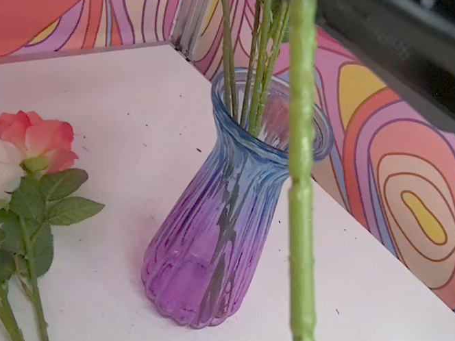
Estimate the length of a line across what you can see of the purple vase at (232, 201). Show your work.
Actual size ~ 7.5 cm
Edges: (189, 184), (271, 217)
Size in the image = sqrt((271 - 189)**2 + (217 - 184)**2) = 88 px
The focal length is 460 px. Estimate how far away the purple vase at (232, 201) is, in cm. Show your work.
Distance = focal length * actual size / size in the image = 460 * 7.5 / 88 = 39.2 cm
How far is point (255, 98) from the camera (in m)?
0.365
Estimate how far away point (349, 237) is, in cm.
65.8
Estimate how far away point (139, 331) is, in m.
0.422
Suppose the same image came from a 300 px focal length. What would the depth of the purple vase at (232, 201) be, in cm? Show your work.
Distance = focal length * actual size / size in the image = 300 * 7.5 / 88 = 25.6 cm
